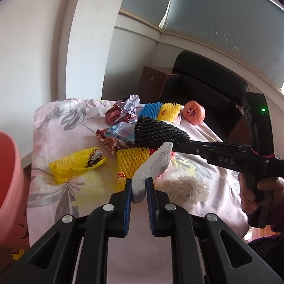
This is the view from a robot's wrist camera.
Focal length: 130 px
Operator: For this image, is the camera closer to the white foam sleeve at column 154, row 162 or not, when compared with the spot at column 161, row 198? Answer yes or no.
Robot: no
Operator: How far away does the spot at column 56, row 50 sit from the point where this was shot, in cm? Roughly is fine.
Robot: It's 46 cm away.
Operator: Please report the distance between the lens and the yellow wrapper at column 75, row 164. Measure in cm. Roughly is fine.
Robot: 18 cm.
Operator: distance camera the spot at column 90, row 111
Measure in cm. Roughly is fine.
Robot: It's roughly 33 cm from the lens.
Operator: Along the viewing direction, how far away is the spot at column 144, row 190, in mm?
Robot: 110 mm or so.
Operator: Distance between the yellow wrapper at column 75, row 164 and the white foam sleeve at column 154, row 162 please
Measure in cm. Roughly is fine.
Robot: Estimated: 12 cm.
